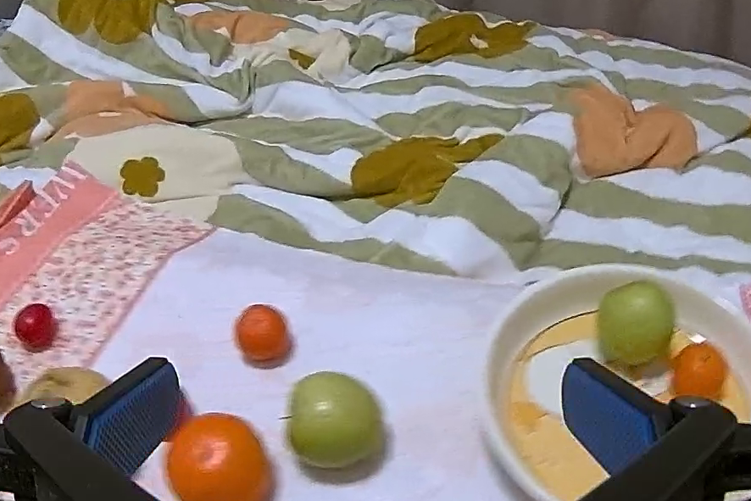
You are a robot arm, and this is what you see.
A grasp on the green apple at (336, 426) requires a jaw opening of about 5 cm.
